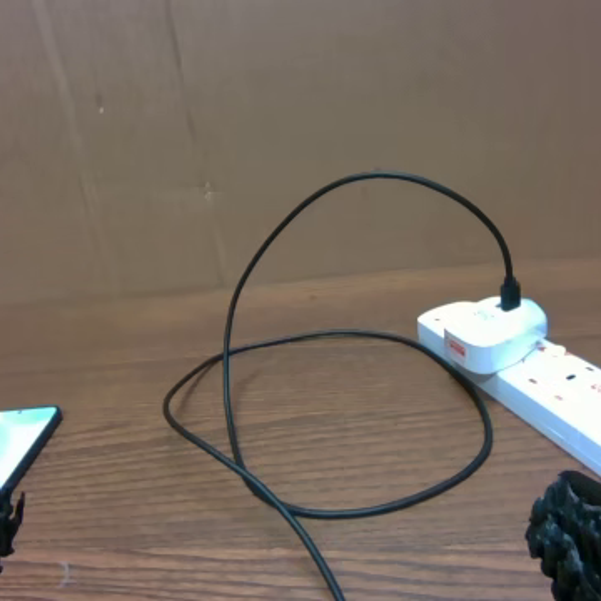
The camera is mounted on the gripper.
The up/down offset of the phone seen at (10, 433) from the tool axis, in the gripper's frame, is 20.9 centimetres down.
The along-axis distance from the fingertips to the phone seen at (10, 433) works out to 27.8 centimetres.
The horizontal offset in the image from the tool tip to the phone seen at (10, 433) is 22.4 centimetres to the left.
